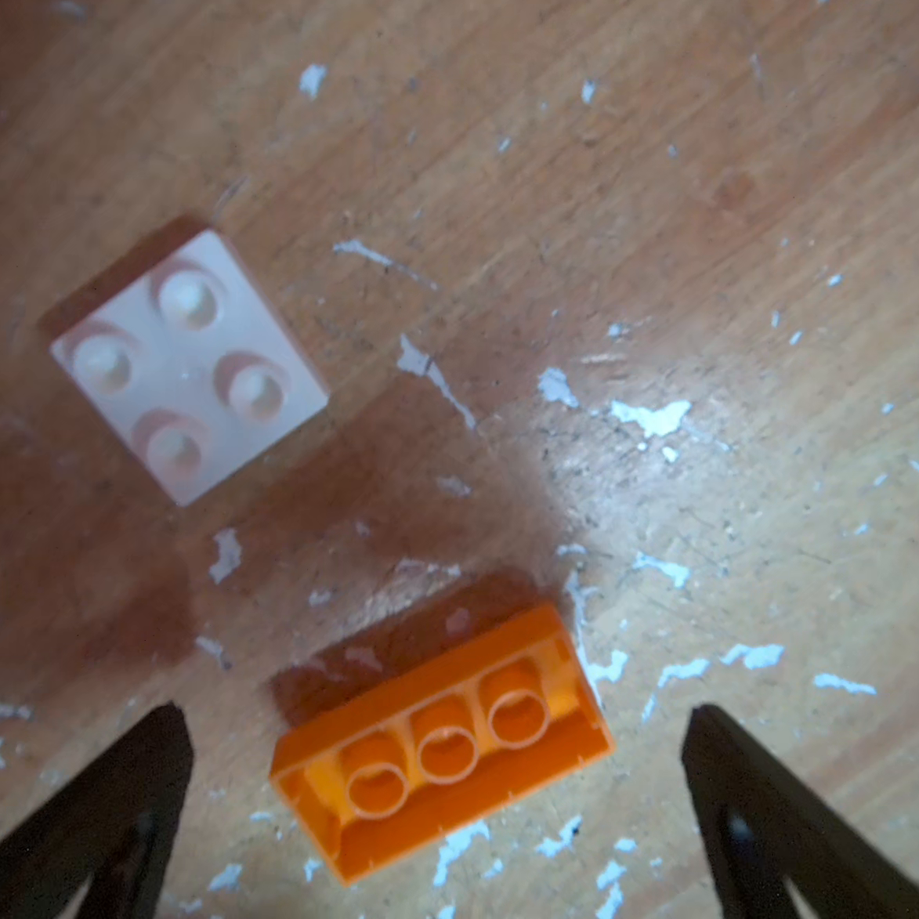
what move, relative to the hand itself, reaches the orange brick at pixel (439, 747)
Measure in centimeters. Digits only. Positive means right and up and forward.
(0.1, -1.6, 0.8)
